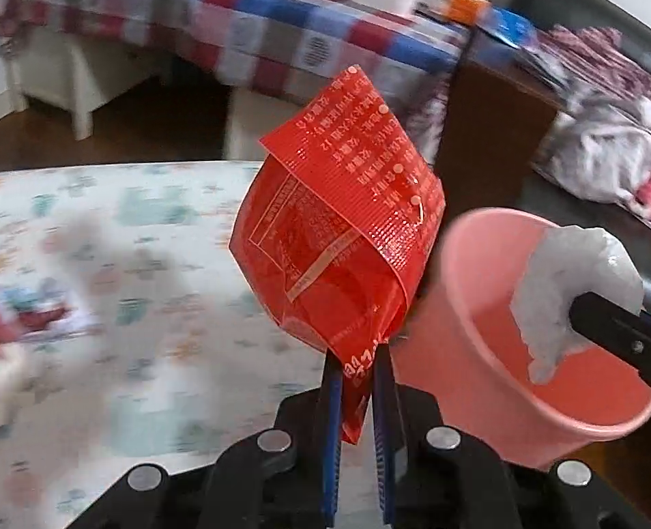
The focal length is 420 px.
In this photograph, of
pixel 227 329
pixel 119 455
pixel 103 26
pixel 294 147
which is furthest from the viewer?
pixel 103 26

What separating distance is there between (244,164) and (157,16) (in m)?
0.646

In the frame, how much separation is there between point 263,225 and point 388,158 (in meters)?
0.039

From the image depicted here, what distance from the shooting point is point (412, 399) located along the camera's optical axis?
93mm

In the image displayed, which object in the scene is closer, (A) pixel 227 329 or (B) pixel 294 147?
(B) pixel 294 147

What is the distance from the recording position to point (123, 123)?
45.07 inches

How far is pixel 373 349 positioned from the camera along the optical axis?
0.110 metres

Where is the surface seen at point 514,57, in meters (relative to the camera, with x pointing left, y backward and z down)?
(-0.362, -0.686, -0.403)

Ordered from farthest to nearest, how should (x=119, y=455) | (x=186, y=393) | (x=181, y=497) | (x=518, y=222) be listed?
(x=518, y=222) > (x=186, y=393) > (x=119, y=455) > (x=181, y=497)

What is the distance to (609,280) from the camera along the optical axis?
15.0 centimetres

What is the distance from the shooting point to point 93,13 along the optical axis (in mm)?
753

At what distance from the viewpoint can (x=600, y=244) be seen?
156 mm

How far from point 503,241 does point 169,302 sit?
11.68 inches

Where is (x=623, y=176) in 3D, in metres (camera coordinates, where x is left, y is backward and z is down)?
(-0.600, -0.684, -0.177)

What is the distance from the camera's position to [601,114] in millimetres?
755

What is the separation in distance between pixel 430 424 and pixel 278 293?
5.5 cm

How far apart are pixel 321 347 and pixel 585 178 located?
0.788 metres

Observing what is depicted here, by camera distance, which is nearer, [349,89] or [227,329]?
[349,89]

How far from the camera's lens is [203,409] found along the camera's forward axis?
21.8 cm

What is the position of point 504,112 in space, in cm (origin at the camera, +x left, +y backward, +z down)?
(-29.0, -61.2, -24.8)

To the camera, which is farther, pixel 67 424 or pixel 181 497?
pixel 67 424

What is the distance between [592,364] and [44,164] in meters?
1.275

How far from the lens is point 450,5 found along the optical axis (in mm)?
881
